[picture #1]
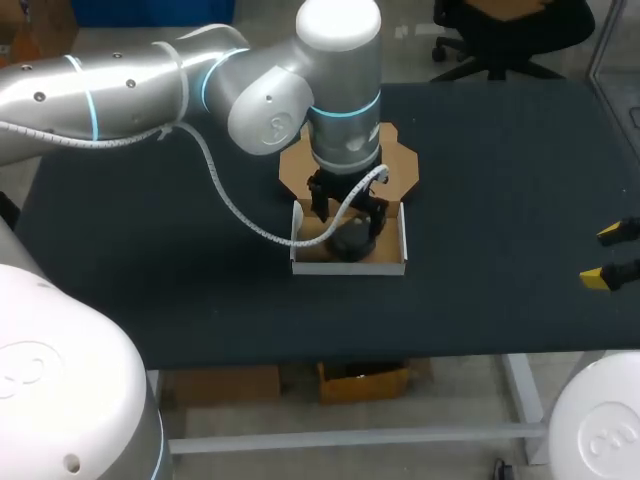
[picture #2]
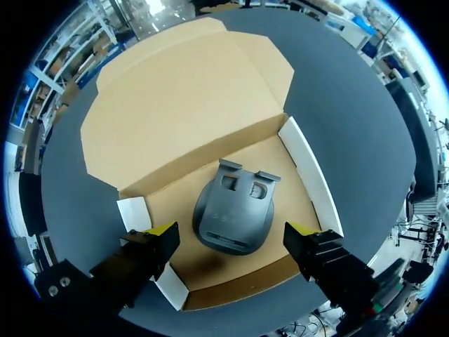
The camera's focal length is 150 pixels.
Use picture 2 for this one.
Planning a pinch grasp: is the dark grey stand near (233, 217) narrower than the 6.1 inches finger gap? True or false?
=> True
